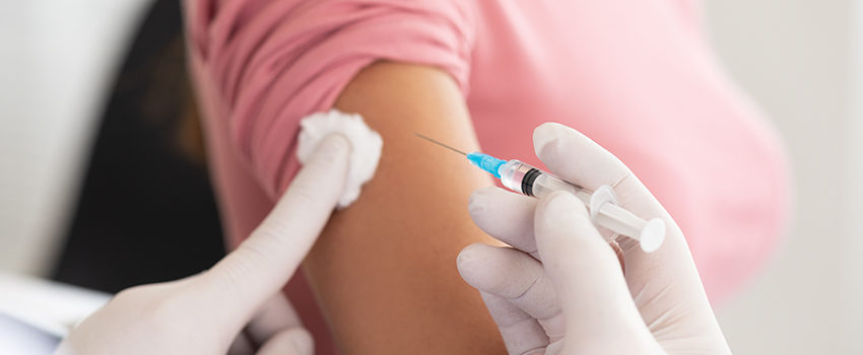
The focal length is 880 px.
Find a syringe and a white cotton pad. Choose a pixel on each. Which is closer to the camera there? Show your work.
Syringe: pixel (591, 200), depth: about 32.2 cm
White cotton pad: pixel (357, 142), depth: about 40.6 cm
Depths: 32.2 < 40.6
Closer: syringe
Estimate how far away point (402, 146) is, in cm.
40.4
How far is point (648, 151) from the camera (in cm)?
50.5
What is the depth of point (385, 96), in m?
0.41
